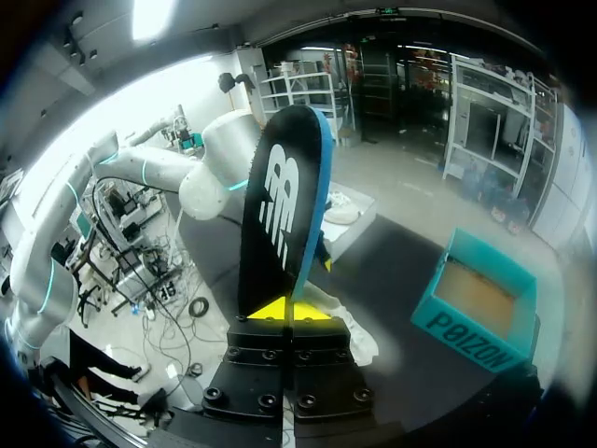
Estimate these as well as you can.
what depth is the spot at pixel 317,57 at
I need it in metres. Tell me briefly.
From where the picture was taken, the spot at pixel 317,57 is about 3.393 m away.
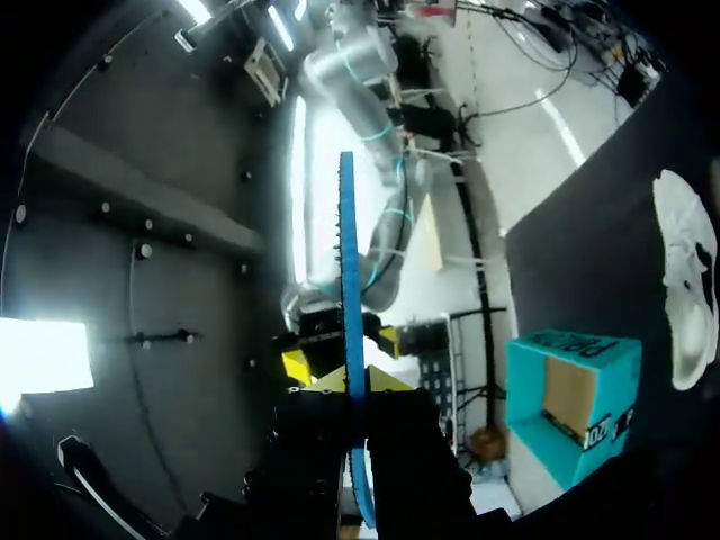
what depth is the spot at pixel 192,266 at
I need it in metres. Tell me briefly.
From where the picture was taken, the spot at pixel 192,266 is about 2.096 m away.
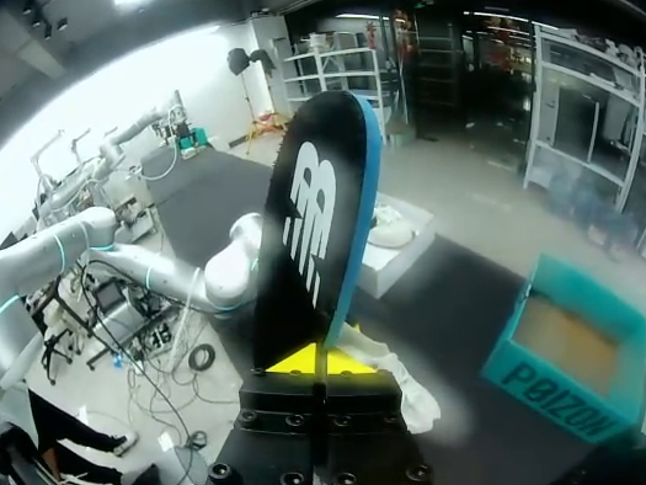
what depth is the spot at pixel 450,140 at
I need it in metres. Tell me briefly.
From where the picture was taken, the spot at pixel 450,140 is about 3.393 m away.
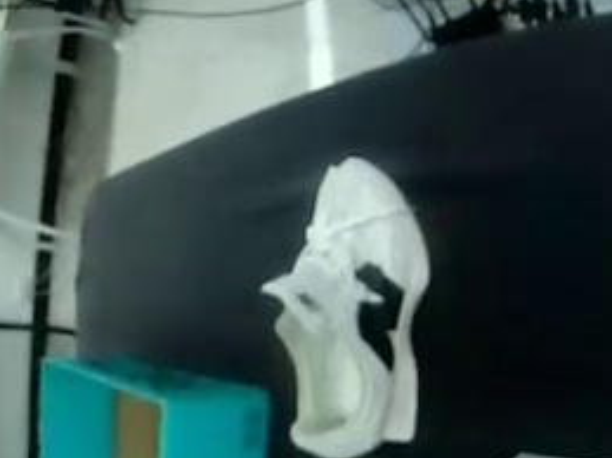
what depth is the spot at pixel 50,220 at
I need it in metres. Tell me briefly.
From where the picture was taken, the spot at pixel 50,220 is about 3.168 m away.
